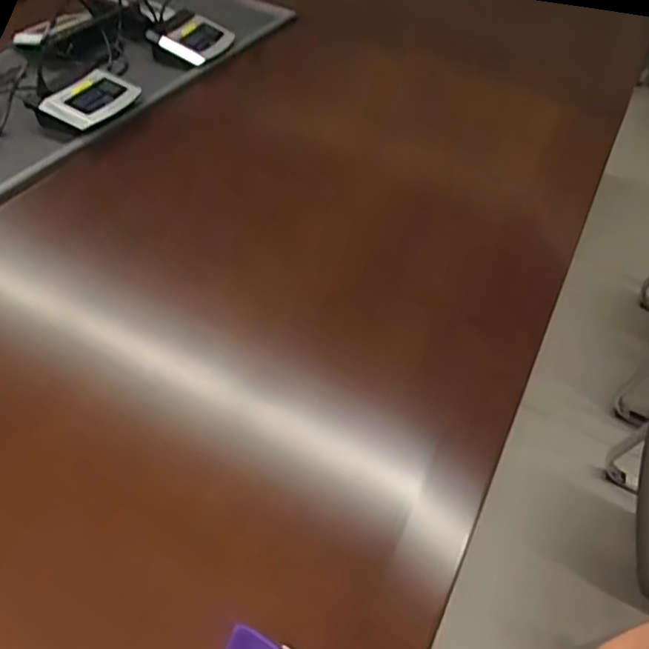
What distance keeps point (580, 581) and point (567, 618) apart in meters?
0.088

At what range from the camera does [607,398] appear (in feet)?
5.177

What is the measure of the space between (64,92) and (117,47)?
331mm

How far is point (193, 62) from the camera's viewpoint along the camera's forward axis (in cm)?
135.2

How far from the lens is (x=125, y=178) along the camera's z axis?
3.513ft

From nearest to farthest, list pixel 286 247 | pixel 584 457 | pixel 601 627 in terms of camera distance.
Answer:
pixel 286 247 < pixel 601 627 < pixel 584 457

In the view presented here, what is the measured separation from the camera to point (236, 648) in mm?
540

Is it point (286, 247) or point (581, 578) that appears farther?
point (581, 578)

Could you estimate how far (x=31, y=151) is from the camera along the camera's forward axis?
1125 mm

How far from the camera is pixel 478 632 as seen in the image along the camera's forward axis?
1280 millimetres

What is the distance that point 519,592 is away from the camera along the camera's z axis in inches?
52.27

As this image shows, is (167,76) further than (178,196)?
Yes

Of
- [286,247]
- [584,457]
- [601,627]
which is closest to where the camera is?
[286,247]

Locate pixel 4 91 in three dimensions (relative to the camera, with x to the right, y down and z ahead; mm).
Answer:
(-611, -445, 1109)

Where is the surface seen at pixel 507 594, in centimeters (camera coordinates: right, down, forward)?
(41.9, 61.7, 132.6)

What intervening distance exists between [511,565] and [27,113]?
1407 mm

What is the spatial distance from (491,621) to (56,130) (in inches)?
53.99

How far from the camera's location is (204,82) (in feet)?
4.583

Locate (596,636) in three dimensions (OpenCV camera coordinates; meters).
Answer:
(0.606, 0.695, 1.295)

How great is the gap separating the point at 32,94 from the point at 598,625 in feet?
5.326

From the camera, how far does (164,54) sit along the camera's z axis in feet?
4.480

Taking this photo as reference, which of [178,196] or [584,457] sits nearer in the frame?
[178,196]

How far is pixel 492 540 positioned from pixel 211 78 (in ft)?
4.208
